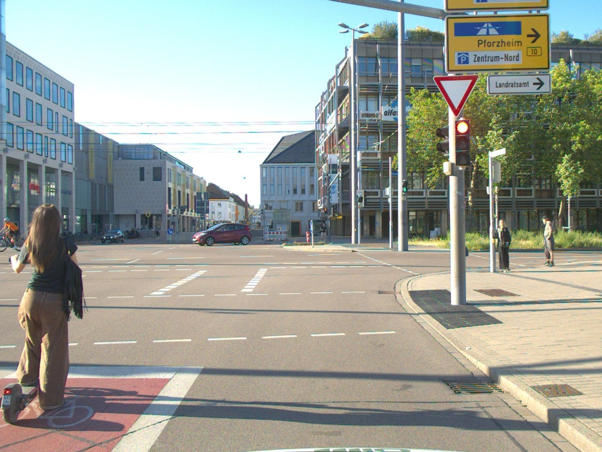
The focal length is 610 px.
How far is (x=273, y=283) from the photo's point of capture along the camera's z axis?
15.4 metres

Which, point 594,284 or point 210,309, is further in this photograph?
point 594,284

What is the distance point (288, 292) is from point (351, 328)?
14.8ft

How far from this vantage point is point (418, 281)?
15.6 m

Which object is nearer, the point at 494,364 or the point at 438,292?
the point at 494,364

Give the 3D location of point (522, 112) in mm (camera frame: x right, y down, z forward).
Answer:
(21683, -10617, 58393)

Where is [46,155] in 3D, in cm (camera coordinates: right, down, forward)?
(-3189, -841, 7776)

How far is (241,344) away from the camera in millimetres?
7742

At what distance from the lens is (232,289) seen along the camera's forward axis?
1402cm

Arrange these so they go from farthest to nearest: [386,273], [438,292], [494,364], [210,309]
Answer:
[386,273] > [438,292] > [210,309] > [494,364]

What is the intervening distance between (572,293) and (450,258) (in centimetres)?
1234

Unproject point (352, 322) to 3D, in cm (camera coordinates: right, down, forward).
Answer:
(79, 141, 934)

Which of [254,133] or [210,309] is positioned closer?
[210,309]

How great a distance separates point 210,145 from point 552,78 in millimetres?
25096

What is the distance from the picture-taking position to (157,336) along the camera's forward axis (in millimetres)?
8284

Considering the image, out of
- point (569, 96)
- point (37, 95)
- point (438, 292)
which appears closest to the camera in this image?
point (438, 292)

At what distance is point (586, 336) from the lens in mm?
7625

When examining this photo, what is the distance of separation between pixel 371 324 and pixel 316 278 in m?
7.23

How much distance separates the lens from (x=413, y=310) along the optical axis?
10671mm

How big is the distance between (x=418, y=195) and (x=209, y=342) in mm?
59952

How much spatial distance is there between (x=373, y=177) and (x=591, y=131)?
84.5 feet

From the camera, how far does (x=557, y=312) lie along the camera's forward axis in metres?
9.63

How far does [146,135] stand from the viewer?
36.7 metres
